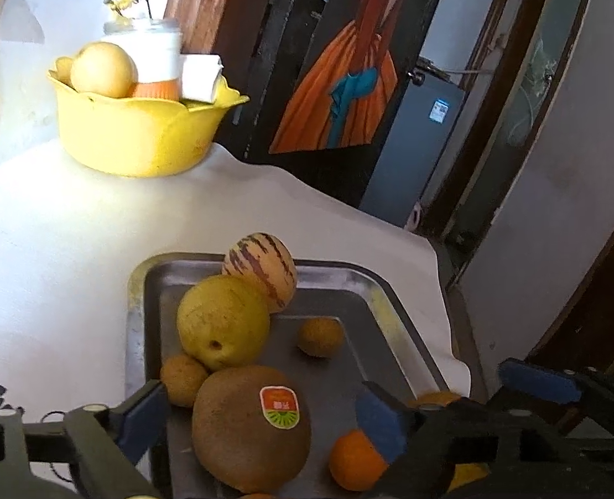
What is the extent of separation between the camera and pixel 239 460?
157 millimetres

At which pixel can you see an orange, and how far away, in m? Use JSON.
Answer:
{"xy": [354, 460], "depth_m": 0.187}

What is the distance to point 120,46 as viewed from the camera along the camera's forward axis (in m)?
0.319

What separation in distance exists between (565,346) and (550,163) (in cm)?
71.9

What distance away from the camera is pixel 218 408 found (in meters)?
0.170

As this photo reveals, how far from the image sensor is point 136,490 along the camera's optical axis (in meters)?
0.058

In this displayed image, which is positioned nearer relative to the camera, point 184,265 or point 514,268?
point 184,265

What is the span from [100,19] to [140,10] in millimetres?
64

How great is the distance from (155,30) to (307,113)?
1.990ft

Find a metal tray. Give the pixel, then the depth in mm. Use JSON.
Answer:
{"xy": [389, 303], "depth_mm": 325}

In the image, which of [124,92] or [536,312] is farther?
[536,312]

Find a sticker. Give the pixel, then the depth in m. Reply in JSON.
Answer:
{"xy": [280, 408], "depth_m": 0.171}

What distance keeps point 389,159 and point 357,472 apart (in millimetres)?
1742

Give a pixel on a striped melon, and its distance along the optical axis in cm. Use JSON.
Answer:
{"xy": [260, 270], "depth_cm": 26.1}

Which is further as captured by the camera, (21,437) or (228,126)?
(228,126)

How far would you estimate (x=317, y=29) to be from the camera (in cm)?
75.2

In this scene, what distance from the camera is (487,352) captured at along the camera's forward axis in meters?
1.254

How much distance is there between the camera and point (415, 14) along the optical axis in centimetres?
109.8

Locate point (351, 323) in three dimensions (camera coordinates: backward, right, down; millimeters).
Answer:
(-313, 35, 56)

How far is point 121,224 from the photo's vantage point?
0.327m

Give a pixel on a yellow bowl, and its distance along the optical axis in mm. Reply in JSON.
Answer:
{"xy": [141, 131], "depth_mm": 342}

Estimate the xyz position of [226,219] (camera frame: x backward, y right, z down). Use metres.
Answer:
(-0.391, -0.077, -0.029)

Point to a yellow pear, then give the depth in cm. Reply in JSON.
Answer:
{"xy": [221, 319], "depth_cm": 20.9}
